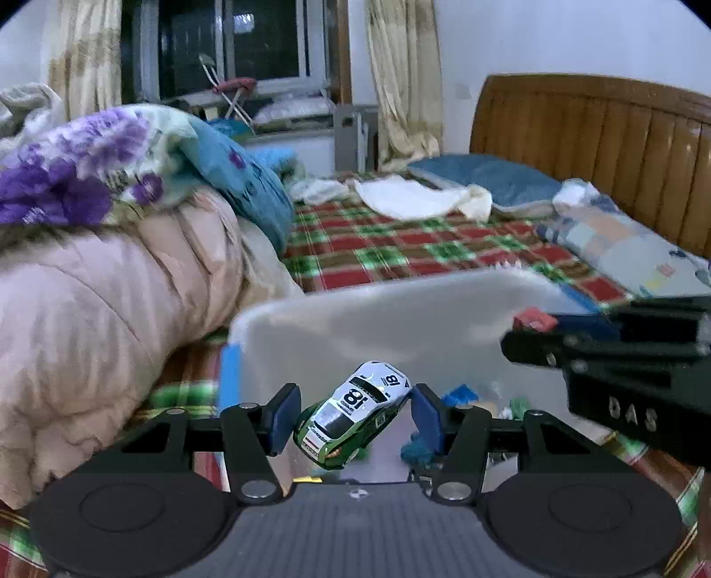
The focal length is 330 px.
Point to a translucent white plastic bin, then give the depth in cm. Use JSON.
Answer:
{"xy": [356, 325], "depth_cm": 26.0}

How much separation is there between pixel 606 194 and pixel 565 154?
0.233 m

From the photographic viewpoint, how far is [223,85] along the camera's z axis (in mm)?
1696

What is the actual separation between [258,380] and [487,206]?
80.1 cm

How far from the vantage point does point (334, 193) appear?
102.8 centimetres

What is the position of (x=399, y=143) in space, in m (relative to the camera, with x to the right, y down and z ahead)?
(0.237, -0.938, 1.620)

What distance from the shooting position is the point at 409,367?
0.293 m

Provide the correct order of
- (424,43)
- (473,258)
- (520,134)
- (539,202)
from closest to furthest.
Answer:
(473,258)
(539,202)
(520,134)
(424,43)

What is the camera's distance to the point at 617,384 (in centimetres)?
7.8

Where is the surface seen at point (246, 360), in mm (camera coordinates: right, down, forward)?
(-68, 27, 199)

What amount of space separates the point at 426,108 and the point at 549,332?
207.4 cm

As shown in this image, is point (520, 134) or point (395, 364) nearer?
point (395, 364)

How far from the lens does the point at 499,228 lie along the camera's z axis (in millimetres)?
783

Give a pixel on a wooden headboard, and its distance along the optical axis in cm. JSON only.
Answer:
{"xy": [600, 142], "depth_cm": 76.1}

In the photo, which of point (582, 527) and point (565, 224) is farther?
point (565, 224)

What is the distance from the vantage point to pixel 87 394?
0.806 feet

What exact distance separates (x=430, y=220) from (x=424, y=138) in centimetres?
103.1

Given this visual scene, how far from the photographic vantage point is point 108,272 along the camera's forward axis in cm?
27.3

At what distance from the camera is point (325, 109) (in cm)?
177.6
